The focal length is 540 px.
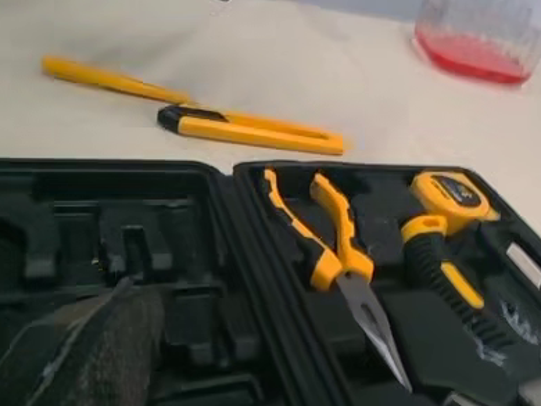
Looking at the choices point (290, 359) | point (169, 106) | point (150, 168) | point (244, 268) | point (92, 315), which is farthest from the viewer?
point (169, 106)

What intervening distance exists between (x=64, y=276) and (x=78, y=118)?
174mm

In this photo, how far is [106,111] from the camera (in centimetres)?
41.8

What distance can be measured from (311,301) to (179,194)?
109 mm

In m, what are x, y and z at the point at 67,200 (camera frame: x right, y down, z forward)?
(-0.108, -0.001, 0.306)

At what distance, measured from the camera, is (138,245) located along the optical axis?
280 mm

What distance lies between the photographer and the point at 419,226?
1.040ft

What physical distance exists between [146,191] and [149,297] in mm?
229

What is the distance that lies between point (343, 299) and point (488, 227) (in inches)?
5.02

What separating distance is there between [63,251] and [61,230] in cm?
1.5

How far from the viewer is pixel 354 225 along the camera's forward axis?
12.37 inches

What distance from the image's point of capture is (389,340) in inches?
9.60

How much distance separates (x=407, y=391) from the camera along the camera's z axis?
220 mm

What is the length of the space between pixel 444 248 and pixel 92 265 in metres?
0.187

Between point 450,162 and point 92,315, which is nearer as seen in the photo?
point 92,315

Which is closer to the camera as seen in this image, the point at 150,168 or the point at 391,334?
the point at 391,334

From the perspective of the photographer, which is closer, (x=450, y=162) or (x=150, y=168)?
(x=150, y=168)

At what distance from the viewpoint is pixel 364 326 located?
9.81 inches

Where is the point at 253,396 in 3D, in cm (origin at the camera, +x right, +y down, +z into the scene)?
(-0.7, 7.8, 21.8)

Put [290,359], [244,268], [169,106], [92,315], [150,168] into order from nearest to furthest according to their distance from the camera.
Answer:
[92,315]
[290,359]
[244,268]
[150,168]
[169,106]

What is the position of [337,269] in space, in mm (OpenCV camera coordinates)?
(34, 34, 275)

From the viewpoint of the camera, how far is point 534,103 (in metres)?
0.643

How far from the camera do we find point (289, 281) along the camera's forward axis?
0.260 meters
